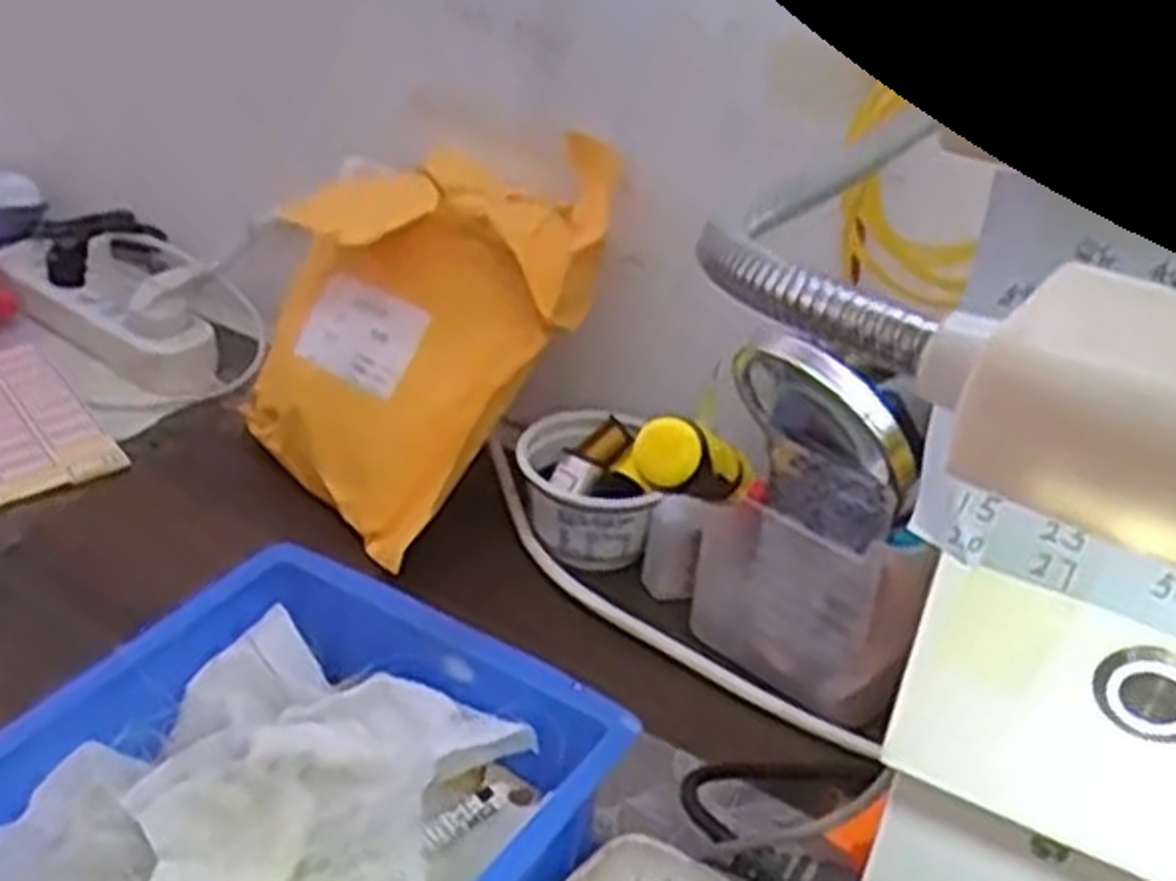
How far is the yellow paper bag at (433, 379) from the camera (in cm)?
67.3
